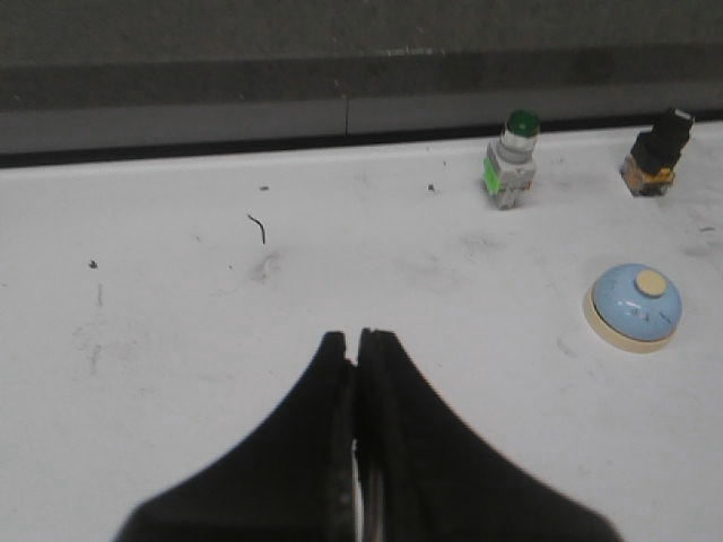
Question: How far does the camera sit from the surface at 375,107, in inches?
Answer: The camera is 19.5 inches from the surface at 375,107.

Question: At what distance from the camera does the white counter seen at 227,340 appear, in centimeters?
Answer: That's 38.2 centimeters.

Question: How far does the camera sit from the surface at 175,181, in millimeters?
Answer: The surface at 175,181 sits about 476 millimeters away.

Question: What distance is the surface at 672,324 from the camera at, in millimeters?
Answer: The surface at 672,324 sits about 380 millimeters away.

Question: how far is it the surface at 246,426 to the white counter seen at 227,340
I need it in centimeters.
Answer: roughly 6.3 centimeters

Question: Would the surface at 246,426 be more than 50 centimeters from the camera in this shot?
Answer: nope

